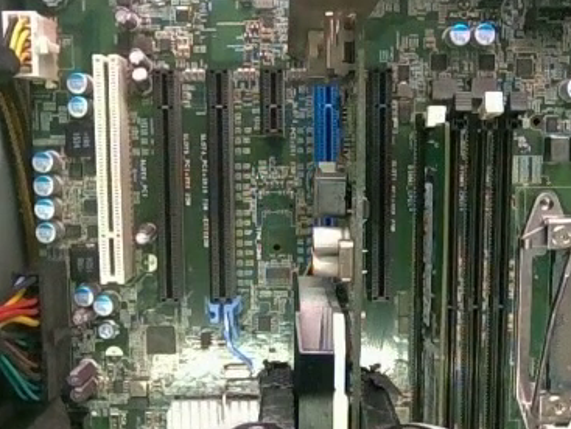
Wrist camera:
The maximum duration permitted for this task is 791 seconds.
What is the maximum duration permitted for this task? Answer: 791 seconds
i need the depth for the motherboard at (265, 230) Answer: 10 inches
How much distance lies between the point at (322, 384) and the motherboard at (265, 230), point to point? Answer: 5 inches
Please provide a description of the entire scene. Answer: The image shows a close view of a green circuit board fitted with several long vertical slots, most of them black, along with small cylindrical capacitors. Bundles of coloured wires appear at the left edge, and a metal bracket stands at the right. Dark gripper fingers reach in from the bottom, near a brightly lit area of the board.
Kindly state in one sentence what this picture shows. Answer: The picture shows the interior of a computer, with a gripper positioned over its motherboard.
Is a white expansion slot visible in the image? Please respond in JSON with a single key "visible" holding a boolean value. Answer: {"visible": true}
